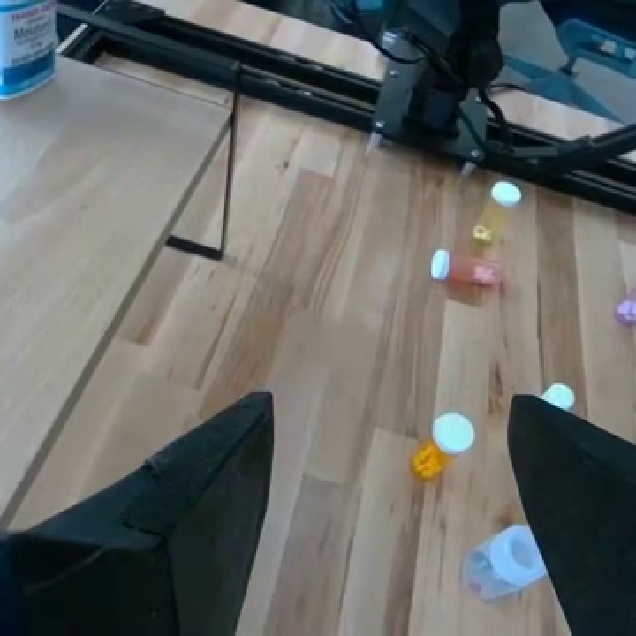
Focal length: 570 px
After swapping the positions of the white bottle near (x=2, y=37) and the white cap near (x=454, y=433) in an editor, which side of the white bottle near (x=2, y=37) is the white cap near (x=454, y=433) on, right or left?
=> left
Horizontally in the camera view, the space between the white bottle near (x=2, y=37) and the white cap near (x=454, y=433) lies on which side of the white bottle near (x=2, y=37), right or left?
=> right
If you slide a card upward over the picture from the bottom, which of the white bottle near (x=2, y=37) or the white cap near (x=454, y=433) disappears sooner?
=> the white cap
